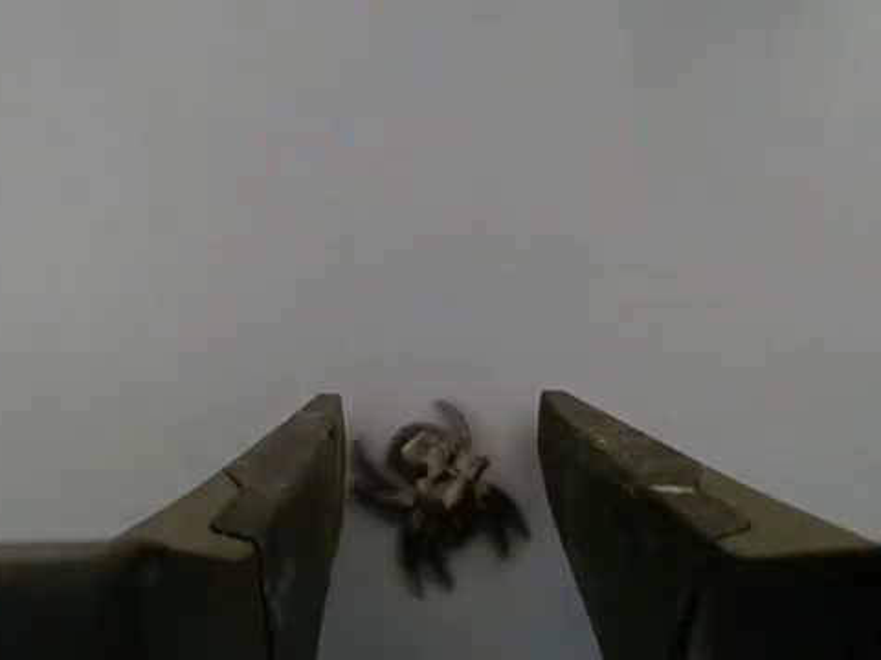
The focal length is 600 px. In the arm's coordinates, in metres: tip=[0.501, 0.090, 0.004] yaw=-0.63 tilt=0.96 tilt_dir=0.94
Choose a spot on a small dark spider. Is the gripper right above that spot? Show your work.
Small dark spider: at (434, 492)
Spot straight below the gripper: (440, 435)
Offset right in the picture ≈ -0.002 m
Offset up in the picture ≈ -0.010 m
Picture right, in the arm's axes = (cos(yaw), sin(yaw)) = (cos(-0.63), sin(-0.63)) = (0.808, -0.589)
Picture up, in the arm's axes = (-sin(yaw), cos(yaw)) = (0.589, 0.808)
Move = offset right * picture right + offset up * picture up = -0.002 * (0.808, -0.589) + (-0.010) * (0.589, 0.808) = (-0.008, -0.007) m
New position = tip + move = (0.501, 0.090) + (-0.008, -0.007) = (0.493, 0.083) m
Distance to move = sqrt((-0.008)^2 + (-0.007)^2) = 0.011 m
Lined up (within 0.02 m)? 0.011 < 0.02, so yes
